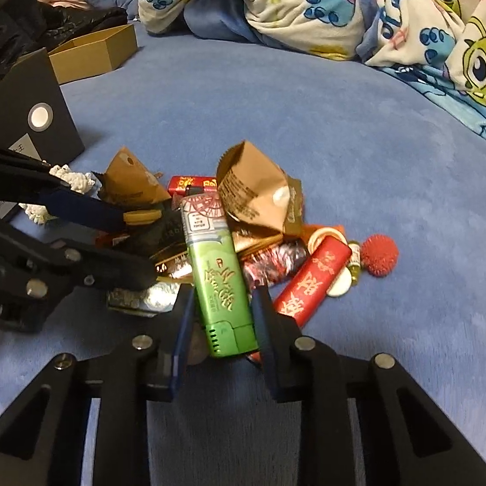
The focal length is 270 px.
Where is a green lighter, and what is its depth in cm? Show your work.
Location: (218, 281)
Endpoints: (194, 279), (240, 269)
Apparent span = sqrt((240 - 194)^2 + (279 - 269)^2) = 47 px
Real span: about 2.2 cm
Distance = focal length * real span / apparent span = 270 * 2.2 / 47 = 12.6 cm
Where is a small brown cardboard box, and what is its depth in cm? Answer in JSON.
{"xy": [98, 53], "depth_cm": 42.5}
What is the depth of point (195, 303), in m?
0.111
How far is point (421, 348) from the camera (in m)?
0.102
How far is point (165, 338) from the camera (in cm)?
8.2
